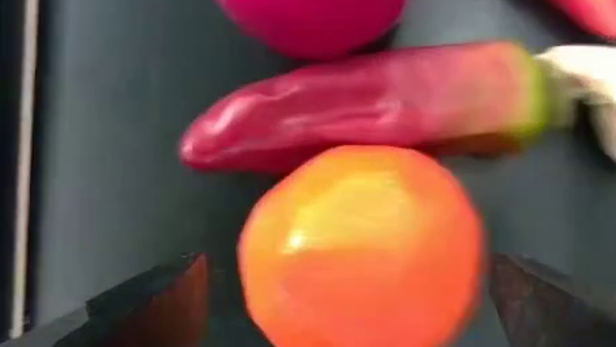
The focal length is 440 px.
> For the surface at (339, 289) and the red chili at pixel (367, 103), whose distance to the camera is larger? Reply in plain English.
The red chili at pixel (367, 103) is further.
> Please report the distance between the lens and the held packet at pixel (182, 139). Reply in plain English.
I don't see any held packet in this image.
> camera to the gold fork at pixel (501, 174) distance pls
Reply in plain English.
The camera can't see the gold fork from here.
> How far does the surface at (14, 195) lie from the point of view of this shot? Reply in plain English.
About 20.1 cm.
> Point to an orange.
(360, 260)
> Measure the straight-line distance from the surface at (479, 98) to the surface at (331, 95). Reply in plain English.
roughly 4.7 cm
